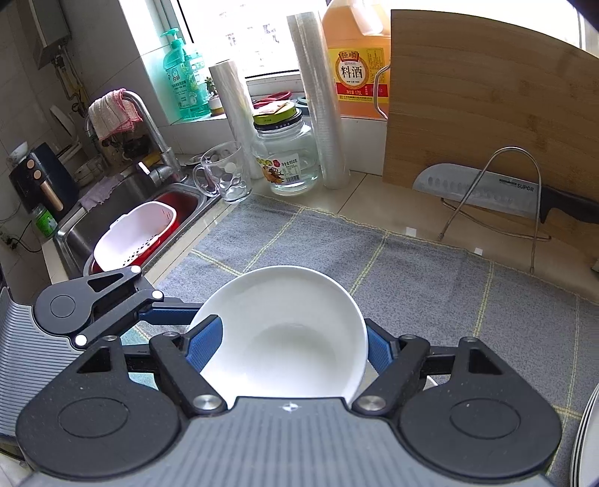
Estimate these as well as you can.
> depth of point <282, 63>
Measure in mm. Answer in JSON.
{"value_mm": 549}
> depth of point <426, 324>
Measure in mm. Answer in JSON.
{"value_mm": 264}
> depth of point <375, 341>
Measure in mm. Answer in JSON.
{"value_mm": 110}
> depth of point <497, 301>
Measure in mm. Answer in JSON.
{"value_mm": 254}
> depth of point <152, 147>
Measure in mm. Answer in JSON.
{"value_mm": 825}
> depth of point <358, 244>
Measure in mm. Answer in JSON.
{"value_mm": 356}
